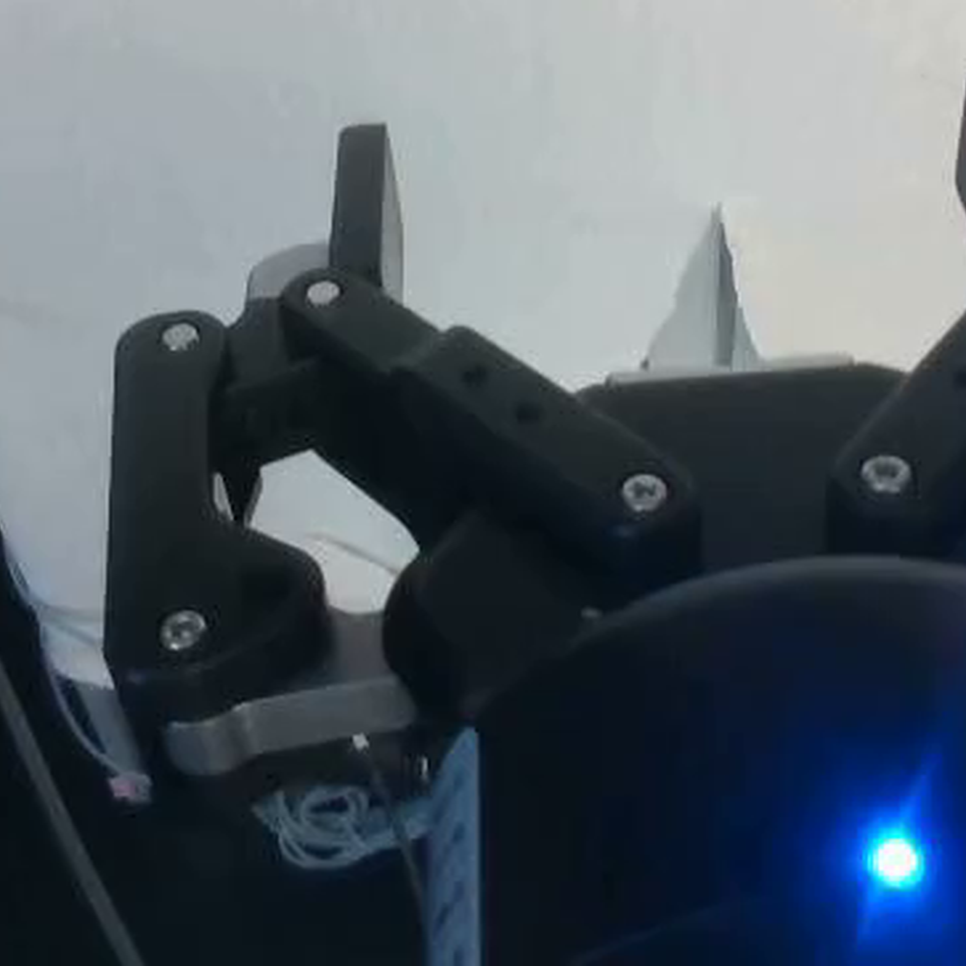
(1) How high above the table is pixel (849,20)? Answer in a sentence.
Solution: It's 0.000 metres up.
